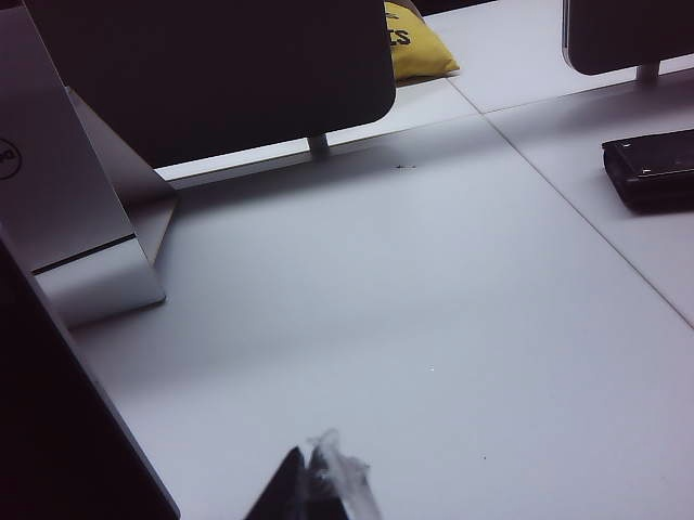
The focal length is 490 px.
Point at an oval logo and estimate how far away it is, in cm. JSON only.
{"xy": [9, 157], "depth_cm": 31.3}
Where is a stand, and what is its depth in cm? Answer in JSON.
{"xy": [106, 284], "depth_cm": 37.3}
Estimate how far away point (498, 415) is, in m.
0.252
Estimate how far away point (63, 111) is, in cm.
31.1
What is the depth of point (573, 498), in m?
0.211
